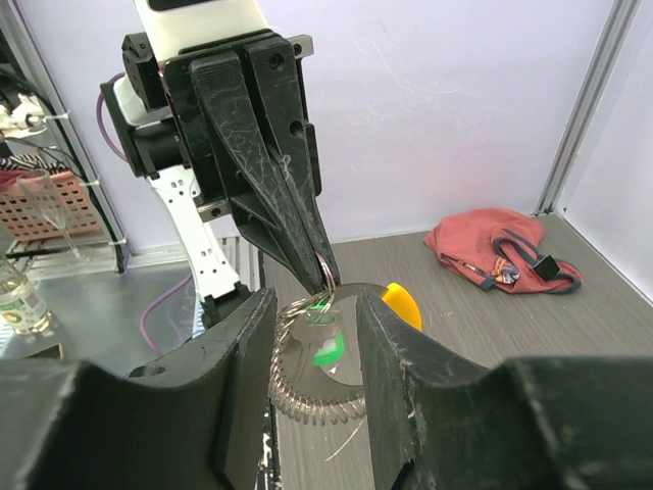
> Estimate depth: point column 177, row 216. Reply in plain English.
The estimated depth of point column 177, row 216 from the camera is 55.1 cm.
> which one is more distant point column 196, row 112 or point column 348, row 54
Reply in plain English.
Comparing point column 348, row 54 and point column 196, row 112, the more distant object is point column 348, row 54.
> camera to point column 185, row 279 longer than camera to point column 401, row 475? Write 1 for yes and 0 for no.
1
